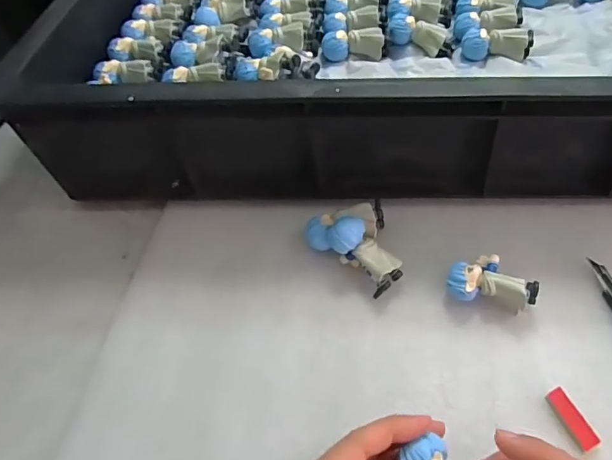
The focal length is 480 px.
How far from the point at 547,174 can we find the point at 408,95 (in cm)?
15.1

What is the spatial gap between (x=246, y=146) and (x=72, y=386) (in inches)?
7.93

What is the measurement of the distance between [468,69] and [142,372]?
355mm

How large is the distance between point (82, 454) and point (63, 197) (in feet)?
0.724

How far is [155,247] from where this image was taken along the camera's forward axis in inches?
16.45

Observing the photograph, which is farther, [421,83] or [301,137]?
[301,137]

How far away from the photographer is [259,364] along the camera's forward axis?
1.162 ft

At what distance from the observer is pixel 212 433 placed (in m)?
0.334

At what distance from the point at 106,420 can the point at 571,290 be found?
1.086 ft

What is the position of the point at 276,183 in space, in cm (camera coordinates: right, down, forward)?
(-2.2, -4.1, 41.1)

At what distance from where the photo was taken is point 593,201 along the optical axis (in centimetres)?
37.9

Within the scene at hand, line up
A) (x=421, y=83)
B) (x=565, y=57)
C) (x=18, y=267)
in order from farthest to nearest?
(x=18, y=267) > (x=565, y=57) > (x=421, y=83)

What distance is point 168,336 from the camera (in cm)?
37.4

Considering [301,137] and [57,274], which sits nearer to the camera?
[301,137]

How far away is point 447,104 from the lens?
0.320 metres

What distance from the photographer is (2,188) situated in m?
0.489

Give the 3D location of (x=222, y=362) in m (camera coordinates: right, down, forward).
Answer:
(-0.054, 0.089, 0.360)

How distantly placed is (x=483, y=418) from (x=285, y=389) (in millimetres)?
131

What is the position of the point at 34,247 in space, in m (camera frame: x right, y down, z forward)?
(-0.223, 0.011, 0.453)

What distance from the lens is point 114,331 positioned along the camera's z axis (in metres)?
0.382

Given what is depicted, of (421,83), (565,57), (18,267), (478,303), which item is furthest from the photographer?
(18,267)

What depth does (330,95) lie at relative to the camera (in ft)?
1.054

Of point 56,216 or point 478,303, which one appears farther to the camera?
point 56,216
